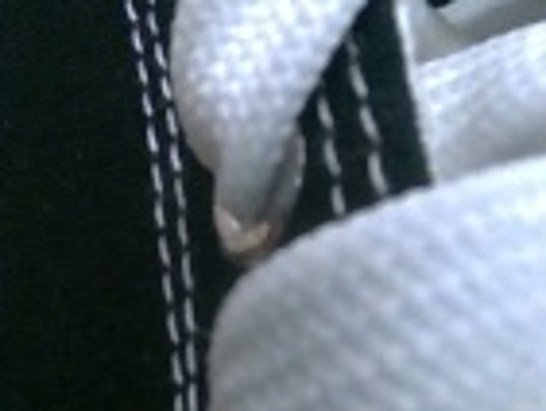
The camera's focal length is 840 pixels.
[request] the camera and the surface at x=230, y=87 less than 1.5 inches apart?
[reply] no
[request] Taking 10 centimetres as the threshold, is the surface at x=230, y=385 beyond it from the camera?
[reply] no
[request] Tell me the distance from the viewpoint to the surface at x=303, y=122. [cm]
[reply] 6.2 centimetres
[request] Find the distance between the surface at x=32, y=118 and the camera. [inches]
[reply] 3.3 inches
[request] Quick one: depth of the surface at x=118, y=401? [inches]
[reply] 3.1 inches
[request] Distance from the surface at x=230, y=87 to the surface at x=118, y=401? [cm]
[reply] 3.5 centimetres
